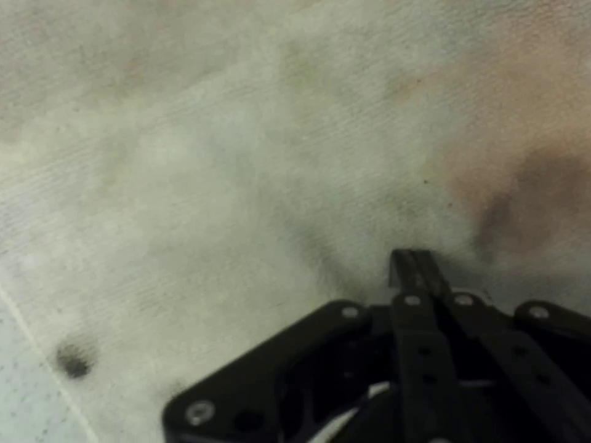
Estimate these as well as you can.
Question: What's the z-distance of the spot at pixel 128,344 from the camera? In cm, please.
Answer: The depth is 19 cm.

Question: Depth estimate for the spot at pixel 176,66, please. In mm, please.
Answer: It's roughly 160 mm from the lens.

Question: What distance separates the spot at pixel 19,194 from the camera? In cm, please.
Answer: Looks like 17 cm.

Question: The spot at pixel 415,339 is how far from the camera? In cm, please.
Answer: It's 10 cm away.

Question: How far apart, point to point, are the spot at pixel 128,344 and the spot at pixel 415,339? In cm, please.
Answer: I'd say 13 cm.

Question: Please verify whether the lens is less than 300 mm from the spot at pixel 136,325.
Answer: yes

